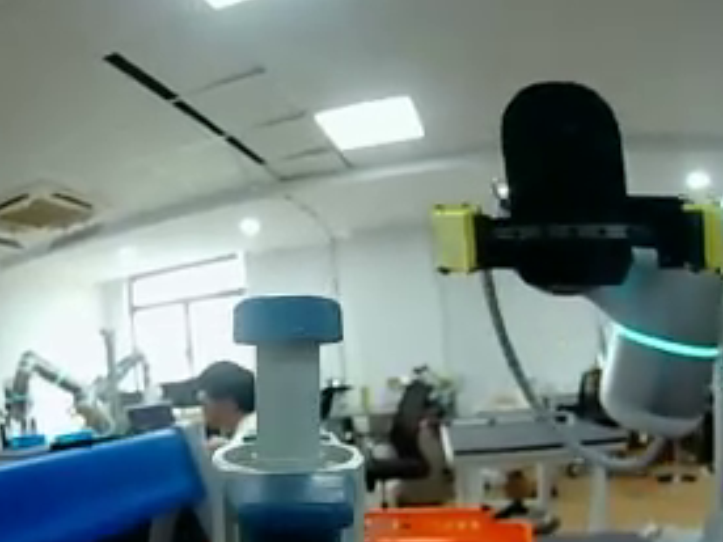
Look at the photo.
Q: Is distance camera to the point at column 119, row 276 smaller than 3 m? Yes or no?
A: no
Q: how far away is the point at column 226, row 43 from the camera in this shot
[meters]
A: 2.49 m
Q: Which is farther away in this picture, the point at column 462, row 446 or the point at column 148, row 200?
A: the point at column 148, row 200
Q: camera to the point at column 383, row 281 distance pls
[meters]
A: 5.70 m
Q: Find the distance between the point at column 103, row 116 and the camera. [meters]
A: 2.88 m
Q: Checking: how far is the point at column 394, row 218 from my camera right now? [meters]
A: 5.52 m
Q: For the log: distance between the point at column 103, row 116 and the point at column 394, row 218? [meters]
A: 3.20 m
